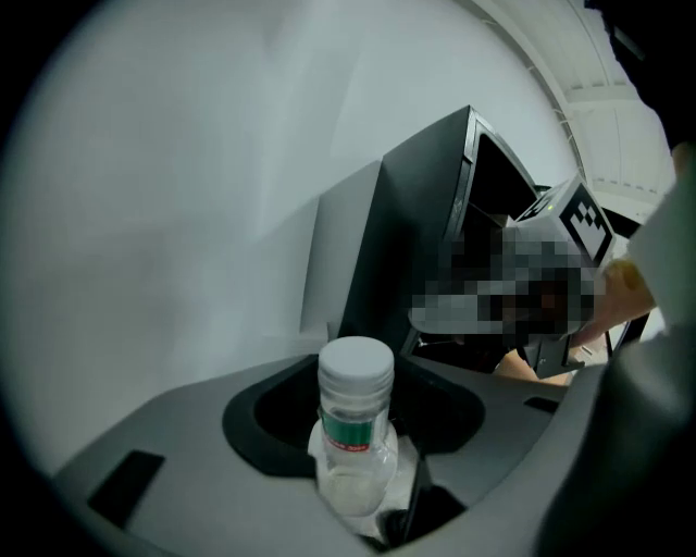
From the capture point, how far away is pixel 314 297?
59.9cm

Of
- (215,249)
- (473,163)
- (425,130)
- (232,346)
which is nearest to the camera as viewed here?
(473,163)

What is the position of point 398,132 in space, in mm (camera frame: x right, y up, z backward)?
(170, 507, -463)

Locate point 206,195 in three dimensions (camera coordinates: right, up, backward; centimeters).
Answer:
(-38.0, 20.9, -32.3)

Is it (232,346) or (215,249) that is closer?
(215,249)

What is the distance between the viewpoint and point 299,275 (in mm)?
484

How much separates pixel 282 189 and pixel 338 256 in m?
0.279

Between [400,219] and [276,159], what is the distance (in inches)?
14.10

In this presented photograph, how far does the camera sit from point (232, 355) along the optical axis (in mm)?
487

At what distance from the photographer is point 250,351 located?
50.3 cm

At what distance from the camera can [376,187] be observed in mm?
504

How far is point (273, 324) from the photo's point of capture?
507 mm

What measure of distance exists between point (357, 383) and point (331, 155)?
22.81 inches

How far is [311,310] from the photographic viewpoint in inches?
24.16

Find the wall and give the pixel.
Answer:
[163,219]

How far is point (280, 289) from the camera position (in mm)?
481

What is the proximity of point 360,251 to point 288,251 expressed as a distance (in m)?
0.240

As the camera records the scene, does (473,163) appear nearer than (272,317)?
Yes
